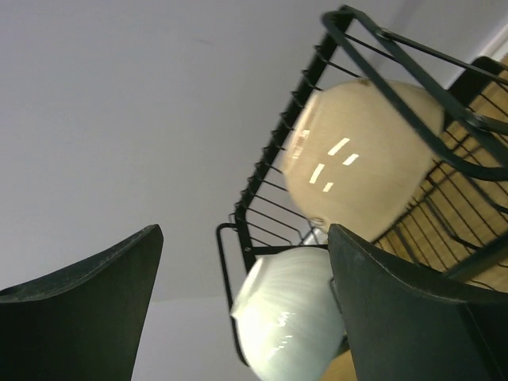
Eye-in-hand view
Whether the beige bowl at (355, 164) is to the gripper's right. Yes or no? Yes
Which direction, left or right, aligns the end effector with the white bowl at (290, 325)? Right
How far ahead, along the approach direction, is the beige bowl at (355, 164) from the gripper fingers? Approximately 42 mm
